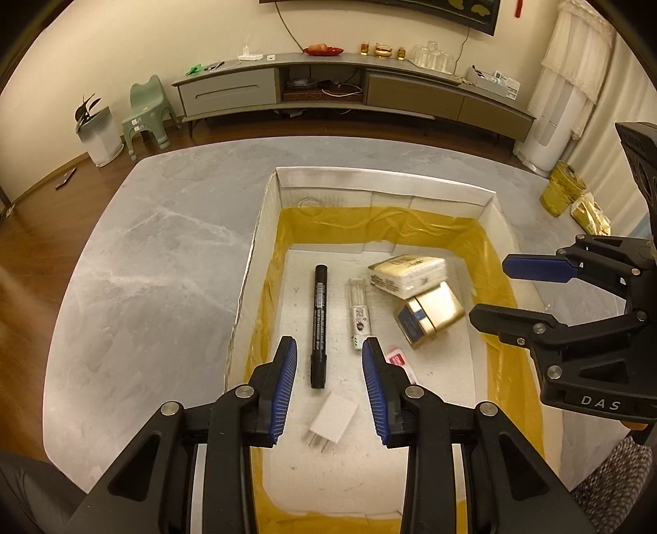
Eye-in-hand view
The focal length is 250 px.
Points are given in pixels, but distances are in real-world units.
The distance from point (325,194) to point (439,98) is 142.2 centimetres.
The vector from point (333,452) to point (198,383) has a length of 15.6 centimetres.
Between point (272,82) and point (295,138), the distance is 102.9 centimetres.
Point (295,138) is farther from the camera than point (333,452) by 25.5 centimetres.
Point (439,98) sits 106.7 centimetres from the camera.
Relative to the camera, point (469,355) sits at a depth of 24.7 centimetres.
